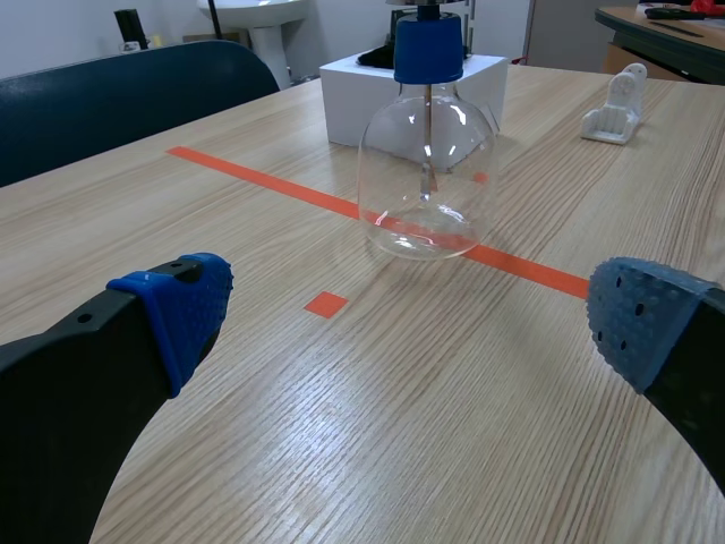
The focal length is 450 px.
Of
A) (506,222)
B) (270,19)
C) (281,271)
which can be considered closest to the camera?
(281,271)

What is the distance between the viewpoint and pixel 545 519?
0.533ft

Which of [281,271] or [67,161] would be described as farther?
[67,161]

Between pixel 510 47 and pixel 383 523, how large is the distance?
272.2 centimetres

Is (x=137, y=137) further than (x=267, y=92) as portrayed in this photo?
No

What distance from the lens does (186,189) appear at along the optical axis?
1.333 ft

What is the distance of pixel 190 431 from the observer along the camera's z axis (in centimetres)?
20.0

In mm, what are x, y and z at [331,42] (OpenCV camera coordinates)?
(-188, -1275, 2375)

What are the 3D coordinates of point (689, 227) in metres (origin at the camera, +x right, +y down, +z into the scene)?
(0.232, -0.038, 0.317)

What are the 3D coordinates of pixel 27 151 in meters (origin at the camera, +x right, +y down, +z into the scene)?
(-0.378, -0.144, 0.492)

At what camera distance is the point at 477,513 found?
165mm

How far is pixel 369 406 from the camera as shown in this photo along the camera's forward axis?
0.679 feet

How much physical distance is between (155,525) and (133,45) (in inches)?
75.59

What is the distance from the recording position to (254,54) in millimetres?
669

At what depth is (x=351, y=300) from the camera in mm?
269

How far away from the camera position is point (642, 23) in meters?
1.066

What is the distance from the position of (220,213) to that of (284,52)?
2261 millimetres

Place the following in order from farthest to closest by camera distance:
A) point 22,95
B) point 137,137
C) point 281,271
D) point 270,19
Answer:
1. point 270,19
2. point 137,137
3. point 22,95
4. point 281,271

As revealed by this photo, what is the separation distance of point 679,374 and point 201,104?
662mm

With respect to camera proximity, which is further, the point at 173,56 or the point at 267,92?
the point at 267,92

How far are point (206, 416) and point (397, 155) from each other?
0.168 meters

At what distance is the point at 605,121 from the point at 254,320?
15.92 inches

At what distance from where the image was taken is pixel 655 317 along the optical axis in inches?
3.34
